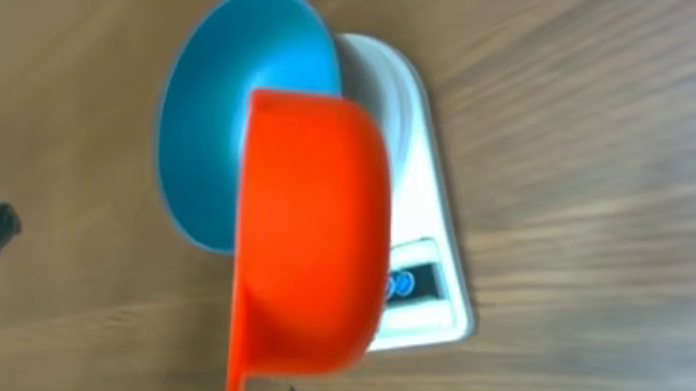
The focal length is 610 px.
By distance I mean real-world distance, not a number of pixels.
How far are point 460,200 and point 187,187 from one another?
0.18 metres

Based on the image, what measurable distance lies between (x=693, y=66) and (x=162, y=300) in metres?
0.45

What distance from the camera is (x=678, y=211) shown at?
321 mm

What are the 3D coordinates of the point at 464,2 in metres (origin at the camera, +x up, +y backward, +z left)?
(0.123, -0.407, -0.072)

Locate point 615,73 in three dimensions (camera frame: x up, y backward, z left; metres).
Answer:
(0.064, -0.347, -0.139)

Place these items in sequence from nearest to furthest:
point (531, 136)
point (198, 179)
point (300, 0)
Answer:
point (300, 0) → point (531, 136) → point (198, 179)

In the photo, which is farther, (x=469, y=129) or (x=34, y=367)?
(x=34, y=367)

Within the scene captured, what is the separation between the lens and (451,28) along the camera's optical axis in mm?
410

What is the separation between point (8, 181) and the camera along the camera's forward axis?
813 mm

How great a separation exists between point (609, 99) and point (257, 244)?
1.002 feet

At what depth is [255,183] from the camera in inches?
3.51

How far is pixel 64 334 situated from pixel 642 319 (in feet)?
1.96

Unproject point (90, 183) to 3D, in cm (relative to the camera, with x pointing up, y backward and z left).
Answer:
(1.5, -66.8, 30.0)

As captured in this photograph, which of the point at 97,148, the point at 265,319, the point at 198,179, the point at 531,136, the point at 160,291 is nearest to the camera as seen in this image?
the point at 265,319

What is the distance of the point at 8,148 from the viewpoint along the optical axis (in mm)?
826

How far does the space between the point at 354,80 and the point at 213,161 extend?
142 millimetres

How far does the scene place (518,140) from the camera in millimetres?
374

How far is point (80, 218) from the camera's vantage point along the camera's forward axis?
2.212 feet

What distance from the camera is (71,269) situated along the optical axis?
0.67m

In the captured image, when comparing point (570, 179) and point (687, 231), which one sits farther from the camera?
point (570, 179)

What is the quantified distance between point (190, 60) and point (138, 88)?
24.5 centimetres

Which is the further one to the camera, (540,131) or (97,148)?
(97,148)

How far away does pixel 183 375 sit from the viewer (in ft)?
1.73
